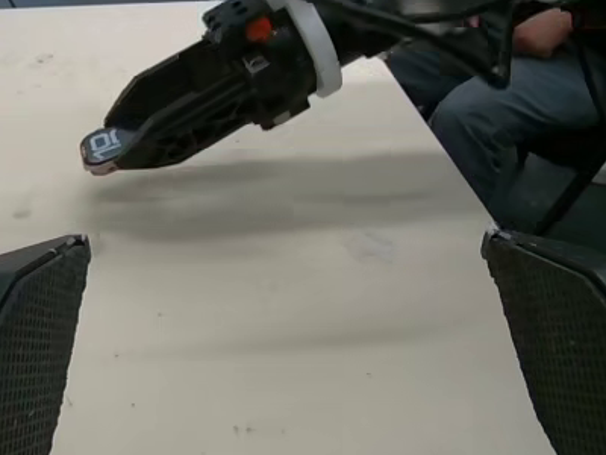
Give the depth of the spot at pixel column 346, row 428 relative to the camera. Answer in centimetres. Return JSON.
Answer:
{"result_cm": 21.7}
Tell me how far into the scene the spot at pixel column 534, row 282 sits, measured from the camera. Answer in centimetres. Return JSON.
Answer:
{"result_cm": 9.3}
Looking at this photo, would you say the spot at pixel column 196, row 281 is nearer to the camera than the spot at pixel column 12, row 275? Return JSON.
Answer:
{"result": false}
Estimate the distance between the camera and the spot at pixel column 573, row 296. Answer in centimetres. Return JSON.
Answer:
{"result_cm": 8.2}
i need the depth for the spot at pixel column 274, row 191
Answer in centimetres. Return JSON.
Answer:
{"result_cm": 33.0}
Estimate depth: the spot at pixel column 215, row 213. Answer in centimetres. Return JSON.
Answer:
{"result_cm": 31.2}
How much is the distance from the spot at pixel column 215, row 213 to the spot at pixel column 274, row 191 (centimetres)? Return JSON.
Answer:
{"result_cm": 3.7}
